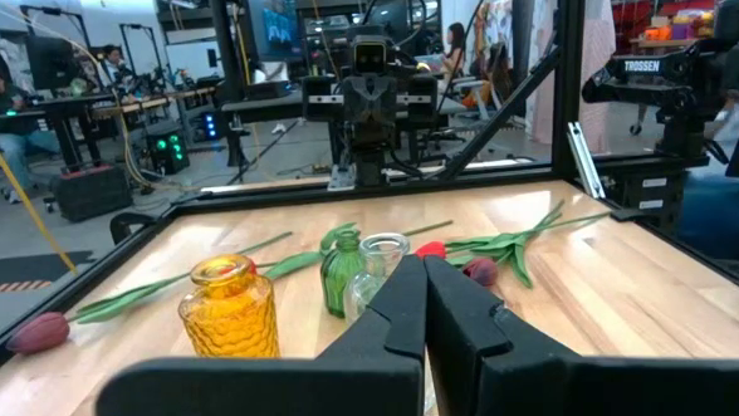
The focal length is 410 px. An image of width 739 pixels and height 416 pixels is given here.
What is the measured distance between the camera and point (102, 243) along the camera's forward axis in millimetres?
3064

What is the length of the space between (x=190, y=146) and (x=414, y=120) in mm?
5548

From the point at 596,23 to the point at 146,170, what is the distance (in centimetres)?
474.6

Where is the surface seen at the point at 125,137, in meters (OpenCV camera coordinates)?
(-2.546, -0.735, 4.314)

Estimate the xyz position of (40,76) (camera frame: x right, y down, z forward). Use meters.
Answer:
(-2.825, -1.137, 3.581)

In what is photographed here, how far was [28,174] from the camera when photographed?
417.2cm

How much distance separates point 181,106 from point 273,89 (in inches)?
175.13

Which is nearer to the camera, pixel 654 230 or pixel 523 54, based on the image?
pixel 654 230

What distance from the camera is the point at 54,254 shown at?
2938mm

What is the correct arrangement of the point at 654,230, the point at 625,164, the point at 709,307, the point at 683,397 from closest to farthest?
the point at 683,397 → the point at 709,307 → the point at 654,230 → the point at 625,164

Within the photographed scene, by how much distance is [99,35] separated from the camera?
478.3cm

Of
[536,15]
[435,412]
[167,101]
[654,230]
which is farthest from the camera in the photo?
[167,101]

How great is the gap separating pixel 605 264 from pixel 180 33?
19.950ft

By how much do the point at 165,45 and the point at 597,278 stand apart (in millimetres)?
6027

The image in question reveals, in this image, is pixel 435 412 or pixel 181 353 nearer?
pixel 435 412

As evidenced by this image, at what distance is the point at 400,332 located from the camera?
0.215ft

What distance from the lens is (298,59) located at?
1.635 m

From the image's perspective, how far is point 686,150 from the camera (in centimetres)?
73.2

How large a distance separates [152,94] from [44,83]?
1.365 meters

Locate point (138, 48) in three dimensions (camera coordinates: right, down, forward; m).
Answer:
(-2.802, -1.943, 5.025)

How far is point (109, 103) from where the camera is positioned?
4.139 m

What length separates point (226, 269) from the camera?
31.9 centimetres

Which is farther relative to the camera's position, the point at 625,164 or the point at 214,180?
the point at 214,180
